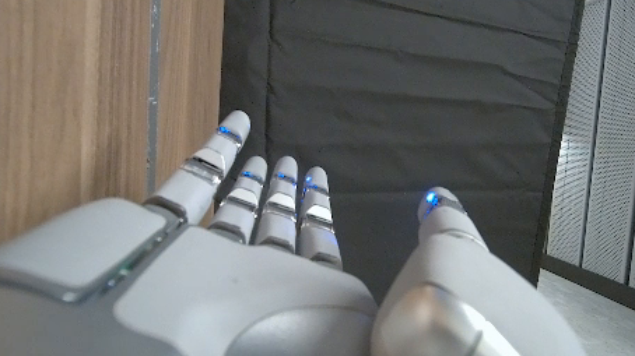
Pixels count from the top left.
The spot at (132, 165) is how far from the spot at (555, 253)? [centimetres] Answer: 185.2 cm or so.
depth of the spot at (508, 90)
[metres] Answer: Roughly 0.728 m from the viewpoint.
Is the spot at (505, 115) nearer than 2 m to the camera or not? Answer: yes
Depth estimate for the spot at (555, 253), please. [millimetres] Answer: 1480 mm.
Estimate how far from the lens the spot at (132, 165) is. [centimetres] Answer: About 22.3 cm from the camera.
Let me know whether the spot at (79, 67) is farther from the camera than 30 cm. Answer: no
